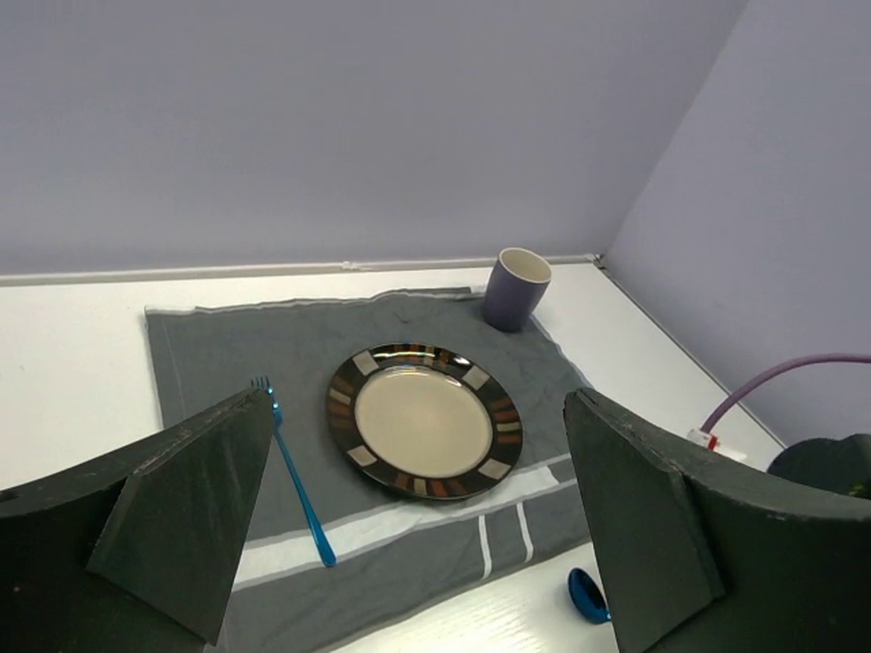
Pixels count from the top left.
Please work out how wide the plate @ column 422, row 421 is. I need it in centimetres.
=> About 22.0 centimetres.
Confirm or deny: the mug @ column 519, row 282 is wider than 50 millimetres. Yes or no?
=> Yes.
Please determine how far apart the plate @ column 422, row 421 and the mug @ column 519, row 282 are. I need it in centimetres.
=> About 24.4 centimetres.
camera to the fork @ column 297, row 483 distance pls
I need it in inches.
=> About 19.6 inches.
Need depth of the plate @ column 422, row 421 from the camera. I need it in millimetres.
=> About 596 millimetres.
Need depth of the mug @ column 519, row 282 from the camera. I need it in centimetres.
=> About 72.1 centimetres.
